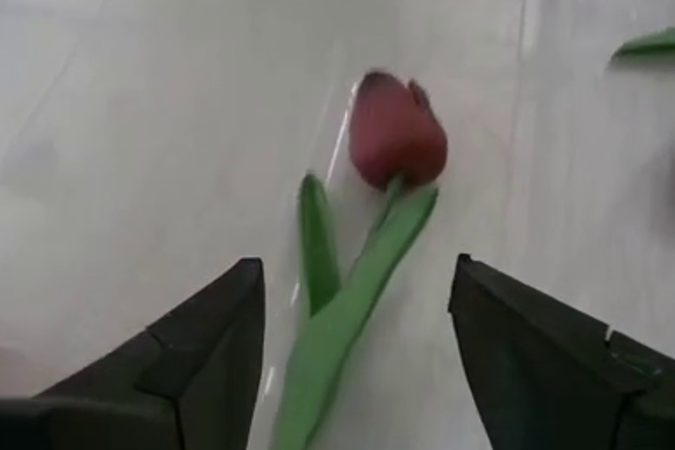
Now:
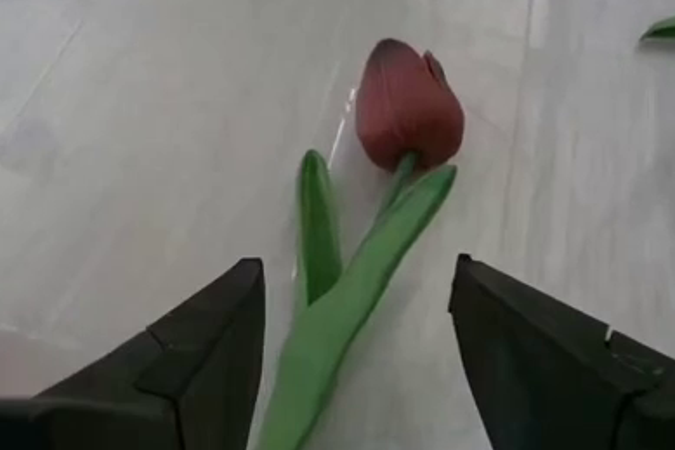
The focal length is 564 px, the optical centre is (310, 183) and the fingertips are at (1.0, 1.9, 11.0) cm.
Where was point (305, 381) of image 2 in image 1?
[308, 387]
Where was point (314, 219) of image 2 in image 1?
[314, 240]
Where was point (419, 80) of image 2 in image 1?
[404, 109]
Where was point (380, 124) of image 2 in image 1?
[370, 150]
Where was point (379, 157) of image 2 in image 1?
[370, 178]
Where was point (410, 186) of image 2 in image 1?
[398, 206]
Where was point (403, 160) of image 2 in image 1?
[392, 182]
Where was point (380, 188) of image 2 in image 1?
[374, 206]
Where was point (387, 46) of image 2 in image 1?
[373, 79]
